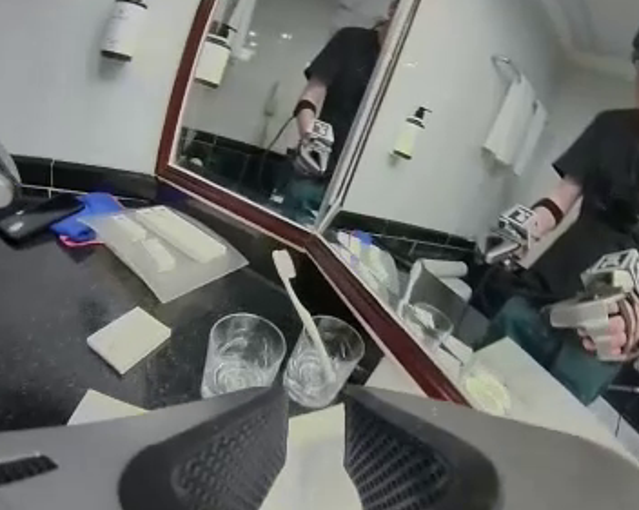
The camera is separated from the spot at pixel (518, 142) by 40.9 in.
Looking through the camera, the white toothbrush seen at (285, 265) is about 11.7 in away.
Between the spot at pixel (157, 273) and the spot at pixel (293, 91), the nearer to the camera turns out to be the spot at pixel (157, 273).
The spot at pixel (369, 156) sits 31.2 in from the camera.
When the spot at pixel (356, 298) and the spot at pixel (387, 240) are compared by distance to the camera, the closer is the spot at pixel (356, 298).
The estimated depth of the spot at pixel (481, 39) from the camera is 29.2 in.
